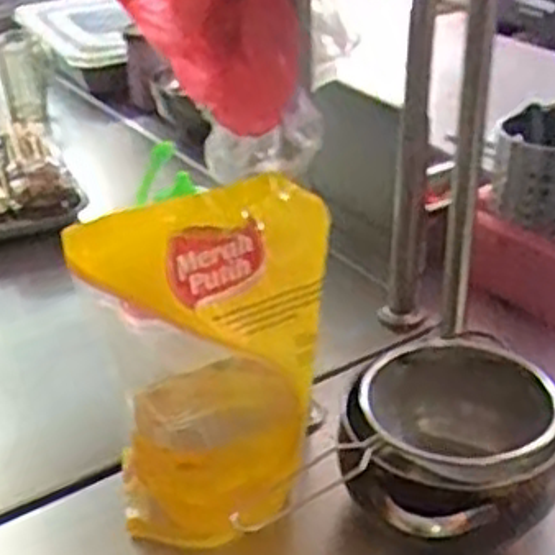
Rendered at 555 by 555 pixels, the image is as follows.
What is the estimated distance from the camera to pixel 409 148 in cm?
96.8

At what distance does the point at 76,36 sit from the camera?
1997mm

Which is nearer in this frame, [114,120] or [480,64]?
[480,64]

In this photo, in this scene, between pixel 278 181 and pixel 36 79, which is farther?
pixel 36 79

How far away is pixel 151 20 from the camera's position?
0.68 metres

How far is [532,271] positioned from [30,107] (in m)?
1.01

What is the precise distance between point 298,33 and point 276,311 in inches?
7.93

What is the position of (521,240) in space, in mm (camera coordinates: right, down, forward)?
(258, -39, 1022)

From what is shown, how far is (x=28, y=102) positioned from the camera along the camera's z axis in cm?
167.9

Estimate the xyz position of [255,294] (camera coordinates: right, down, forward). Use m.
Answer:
(-0.016, 0.013, 0.691)

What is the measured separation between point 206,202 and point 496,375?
0.29m

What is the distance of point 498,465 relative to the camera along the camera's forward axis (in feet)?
2.24

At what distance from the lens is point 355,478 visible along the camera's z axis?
27.08 inches

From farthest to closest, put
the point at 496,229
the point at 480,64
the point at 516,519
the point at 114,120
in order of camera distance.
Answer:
1. the point at 114,120
2. the point at 496,229
3. the point at 480,64
4. the point at 516,519

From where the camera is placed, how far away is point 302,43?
2.322 ft

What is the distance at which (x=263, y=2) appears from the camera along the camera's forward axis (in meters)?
0.66

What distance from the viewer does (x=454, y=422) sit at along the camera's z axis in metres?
0.81

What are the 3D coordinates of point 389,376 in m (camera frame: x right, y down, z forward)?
(0.094, 0.084, 0.802)

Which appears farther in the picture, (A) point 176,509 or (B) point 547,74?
(B) point 547,74

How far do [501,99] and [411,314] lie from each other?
0.73m

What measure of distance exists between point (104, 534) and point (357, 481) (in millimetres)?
222

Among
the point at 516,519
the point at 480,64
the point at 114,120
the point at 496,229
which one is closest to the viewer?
the point at 516,519

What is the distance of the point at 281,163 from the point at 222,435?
0.22 meters
